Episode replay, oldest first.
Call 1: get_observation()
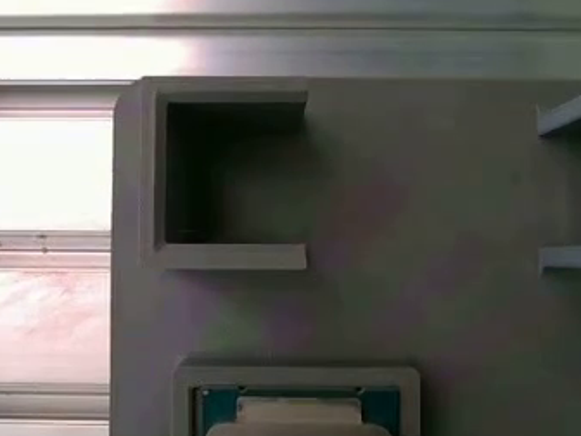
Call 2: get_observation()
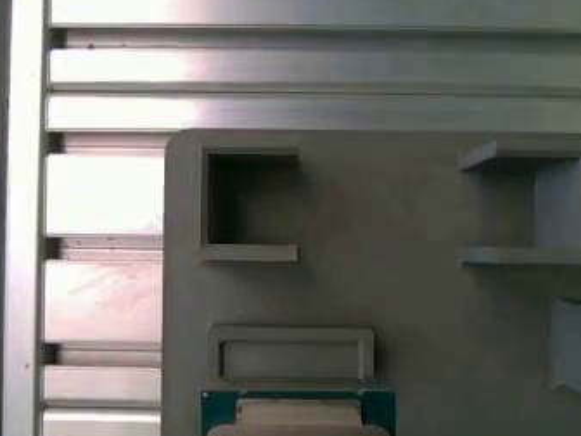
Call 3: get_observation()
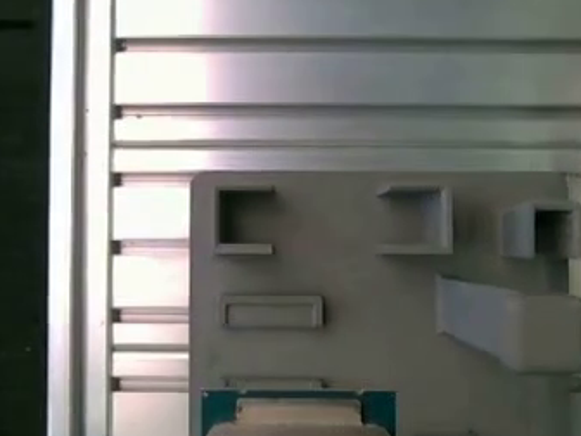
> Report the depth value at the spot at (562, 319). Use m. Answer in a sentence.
The spot at (562, 319) appears at a camera distance of 0.26 m.
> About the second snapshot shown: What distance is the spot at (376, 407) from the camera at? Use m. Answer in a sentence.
The spot at (376, 407) appears at a camera distance of 0.16 m.
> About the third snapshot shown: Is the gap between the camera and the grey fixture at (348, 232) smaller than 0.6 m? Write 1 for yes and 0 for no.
1
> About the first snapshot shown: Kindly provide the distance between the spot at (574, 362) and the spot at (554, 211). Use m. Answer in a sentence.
The spot at (574, 362) and the spot at (554, 211) are 0.04 m apart.
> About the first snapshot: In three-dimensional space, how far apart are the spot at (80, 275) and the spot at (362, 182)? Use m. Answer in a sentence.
Going straight from the spot at (80, 275) to the spot at (362, 182) covers 0.08 m.
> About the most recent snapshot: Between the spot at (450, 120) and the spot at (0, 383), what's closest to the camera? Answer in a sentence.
Between the spot at (0, 383) and the spot at (450, 120), the nearer to the camera turns out to be the spot at (450, 120).
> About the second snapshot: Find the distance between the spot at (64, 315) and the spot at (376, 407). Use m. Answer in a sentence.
The segment joining the spot at (64, 315) and the spot at (376, 407) has a length of 0.14 m.
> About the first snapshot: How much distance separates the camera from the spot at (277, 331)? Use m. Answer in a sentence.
The distance from the camera to the spot at (277, 331) comes out to 0.17 m.
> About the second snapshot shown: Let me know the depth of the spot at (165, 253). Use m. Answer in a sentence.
Looking through the camera, the spot at (165, 253) is about 0.25 m away.
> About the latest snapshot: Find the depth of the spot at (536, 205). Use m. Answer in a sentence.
The camera is separated from the spot at (536, 205) by 0.36 m.
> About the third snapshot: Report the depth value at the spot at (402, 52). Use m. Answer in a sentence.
The spot at (402, 52) appears at a camera distance of 0.41 m.
